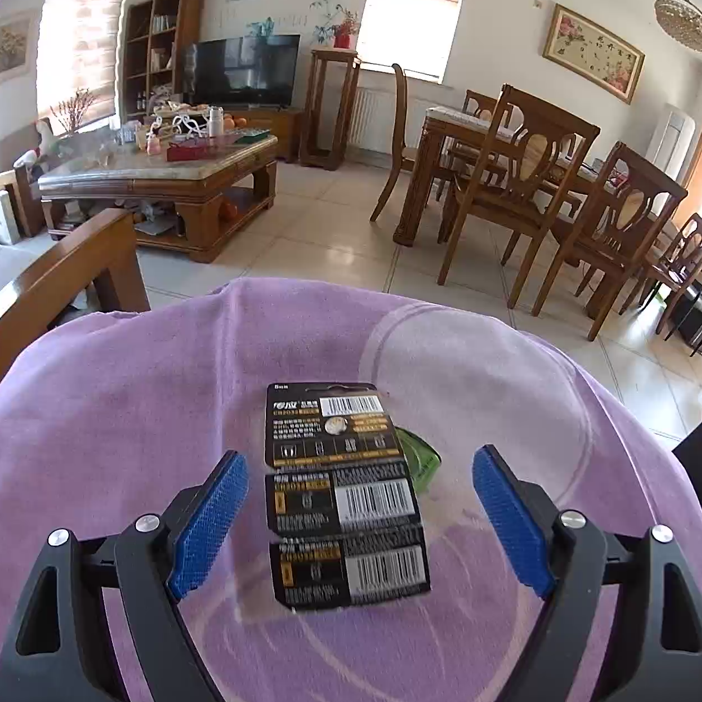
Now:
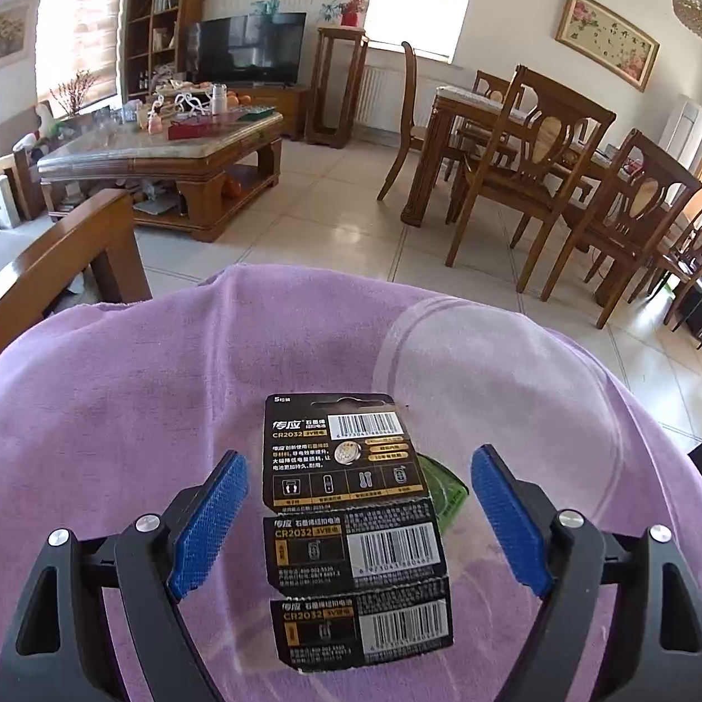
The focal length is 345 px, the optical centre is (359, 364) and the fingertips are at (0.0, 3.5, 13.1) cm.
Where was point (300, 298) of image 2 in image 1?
[297, 305]
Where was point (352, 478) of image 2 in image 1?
[339, 444]
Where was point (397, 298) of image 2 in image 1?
[380, 304]
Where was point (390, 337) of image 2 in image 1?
[373, 337]
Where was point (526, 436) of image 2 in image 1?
[498, 421]
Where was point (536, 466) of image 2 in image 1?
[511, 450]
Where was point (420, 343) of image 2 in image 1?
[399, 342]
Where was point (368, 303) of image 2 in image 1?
[356, 308]
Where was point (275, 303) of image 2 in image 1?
[275, 310]
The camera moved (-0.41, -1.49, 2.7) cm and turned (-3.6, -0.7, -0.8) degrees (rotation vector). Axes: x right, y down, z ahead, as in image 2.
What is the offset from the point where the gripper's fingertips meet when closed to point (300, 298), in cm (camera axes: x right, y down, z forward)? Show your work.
Match in image 1: (297, 305)
Lens distortion: small
With the camera's turn undone = (297, 305) rotated by (3.6, 0.7, 0.8) degrees = (302, 282)
Parallax in y = 282 - 298 = -16 px
Pixels from centre = 282 - 364 = -82 px
Depth = (focal length × move down - pixels from centre × move ahead) / parallax = (345 × (-1.49) - (-82) × 2.7) / (-16) = (-514.05 - (-221.4)) / (-16) = -292.65 / (-16) = 18.3 cm
Right of the camera = (x - centre x) × depth / focal length = (300 - 359) × 18.3 / 345 = -3.1 cm
Down from the camera = (y - centre y) × depth / focal length = (298 - 364) × 18.3 / 345 = -3.5 cm
From the fingertips = (right, down, depth) - fingertips = (-3.1, -3.5, 18.3) - (0.0, 3.5, 13.1) = (-3.1, -7.0, 5.2) cm
Would the fingertips close on that exact spot? no
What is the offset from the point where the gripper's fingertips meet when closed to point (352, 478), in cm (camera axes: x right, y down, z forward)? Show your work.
Match in image 1: (339, 444)
Lens distortion: small
With the camera's turn undone = (339, 444) rotated by (3.6, 0.7, 0.8) degrees = (342, 421)
Parallax in y = 421 - 478 = -57 px
Pixels from centre = 421 - 364 = 57 px
Depth = (focal length × move down - pixels from centre × move ahead) / parallax = (345 × (-1.49) - 57 × 2.7) / (-57) = (-514.05 - 153.9) / (-57) = -667.95 / (-57) = 11.7 cm
Right of the camera = (x - centre x) × depth / focal length = (352 - 359) × 11.7 / 345 = -0.2 cm
Down from the camera = (y - centre y) × depth / focal length = (478 - 364) × 11.7 / 345 = 3.9 cm
From the fingertips = (right, down, depth) - fingertips = (-0.2, 3.9, 11.7) - (0.0, 3.5, 13.1) = (-0.2, 0.4, -1.4) cm
Would the fingertips close on that exact spot? yes
